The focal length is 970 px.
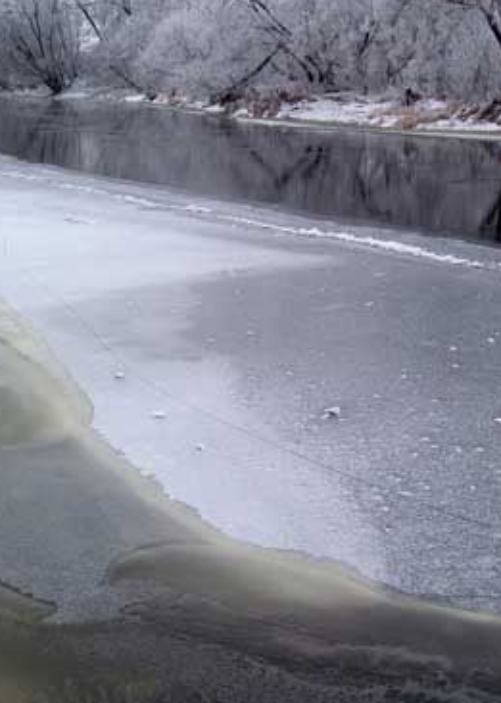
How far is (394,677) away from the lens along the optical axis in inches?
172

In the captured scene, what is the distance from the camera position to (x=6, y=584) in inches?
202

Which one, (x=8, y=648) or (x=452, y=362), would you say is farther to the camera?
(x=452, y=362)

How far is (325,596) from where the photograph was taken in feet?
16.5

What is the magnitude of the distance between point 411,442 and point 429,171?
17494 millimetres

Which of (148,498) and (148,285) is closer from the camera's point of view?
(148,498)

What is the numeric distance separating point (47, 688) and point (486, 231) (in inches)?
503

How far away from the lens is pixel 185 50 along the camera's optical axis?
169 ft

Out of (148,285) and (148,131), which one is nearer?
(148,285)

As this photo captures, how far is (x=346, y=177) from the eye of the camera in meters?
22.8

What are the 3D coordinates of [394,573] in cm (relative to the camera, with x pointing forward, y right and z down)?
(519, 76, 118)

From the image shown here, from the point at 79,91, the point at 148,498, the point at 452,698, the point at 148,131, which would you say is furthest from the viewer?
the point at 79,91

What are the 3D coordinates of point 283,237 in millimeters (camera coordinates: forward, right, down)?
(14895, 496, -1753)

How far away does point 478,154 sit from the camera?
87.9ft

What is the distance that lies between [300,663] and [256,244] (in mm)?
10157

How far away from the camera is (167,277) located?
11811mm

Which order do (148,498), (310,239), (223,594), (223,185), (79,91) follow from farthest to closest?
1. (79,91)
2. (223,185)
3. (310,239)
4. (148,498)
5. (223,594)

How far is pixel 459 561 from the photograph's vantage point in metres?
5.33

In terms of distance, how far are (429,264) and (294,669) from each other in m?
9.08

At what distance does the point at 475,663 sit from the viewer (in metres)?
4.48

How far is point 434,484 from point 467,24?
34.1m

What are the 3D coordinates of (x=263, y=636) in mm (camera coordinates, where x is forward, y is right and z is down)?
(4678, 63, 1371)

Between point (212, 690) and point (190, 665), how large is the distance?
0.21 metres
